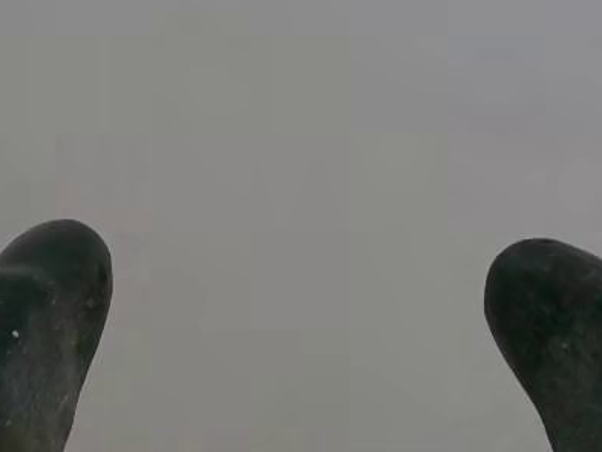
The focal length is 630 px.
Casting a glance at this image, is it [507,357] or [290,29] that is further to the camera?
[290,29]

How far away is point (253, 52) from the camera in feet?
0.675

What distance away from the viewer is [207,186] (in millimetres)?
239

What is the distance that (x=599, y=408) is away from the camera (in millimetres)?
78

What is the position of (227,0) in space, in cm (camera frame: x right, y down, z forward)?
(-2.3, -7.2, 19.5)

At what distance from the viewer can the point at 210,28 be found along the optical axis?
0.201 metres

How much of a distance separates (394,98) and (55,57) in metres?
0.117

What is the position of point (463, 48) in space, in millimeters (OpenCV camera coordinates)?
(52, -57, 203)

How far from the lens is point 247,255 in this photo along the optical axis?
258 mm

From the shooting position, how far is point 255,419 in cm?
32.1

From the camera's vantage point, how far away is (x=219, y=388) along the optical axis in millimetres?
307

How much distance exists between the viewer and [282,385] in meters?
0.304

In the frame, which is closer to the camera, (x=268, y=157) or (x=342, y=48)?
(x=342, y=48)

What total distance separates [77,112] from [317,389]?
0.562 ft

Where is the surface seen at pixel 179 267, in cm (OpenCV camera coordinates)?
(-5.2, 1.8, 26.3)

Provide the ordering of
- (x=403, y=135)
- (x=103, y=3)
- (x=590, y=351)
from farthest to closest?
(x=403, y=135), (x=103, y=3), (x=590, y=351)

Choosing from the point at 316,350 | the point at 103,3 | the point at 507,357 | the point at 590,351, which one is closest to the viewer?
the point at 590,351

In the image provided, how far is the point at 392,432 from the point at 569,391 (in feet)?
0.817

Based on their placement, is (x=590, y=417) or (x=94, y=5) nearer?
(x=590, y=417)

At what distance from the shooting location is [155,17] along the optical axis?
0.652ft

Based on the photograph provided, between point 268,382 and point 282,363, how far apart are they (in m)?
0.016

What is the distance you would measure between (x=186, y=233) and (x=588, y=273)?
0.614ft

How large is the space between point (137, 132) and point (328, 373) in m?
0.145
